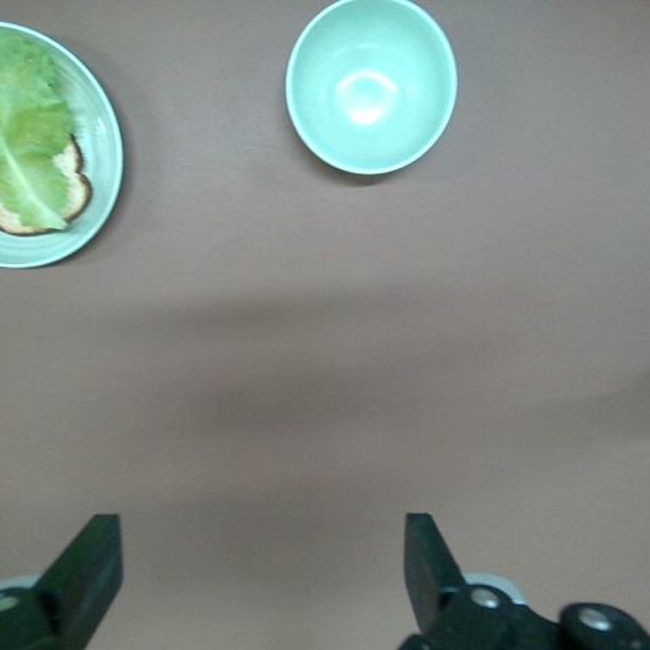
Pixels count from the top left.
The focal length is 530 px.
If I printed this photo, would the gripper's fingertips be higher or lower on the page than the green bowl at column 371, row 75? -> Lower.
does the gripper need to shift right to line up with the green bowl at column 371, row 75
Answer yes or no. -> Yes.
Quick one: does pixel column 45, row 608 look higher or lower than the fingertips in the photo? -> Lower.
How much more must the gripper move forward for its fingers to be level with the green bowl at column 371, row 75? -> ~30.8 cm.
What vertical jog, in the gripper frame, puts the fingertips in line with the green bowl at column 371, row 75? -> Up by 25.6 cm.
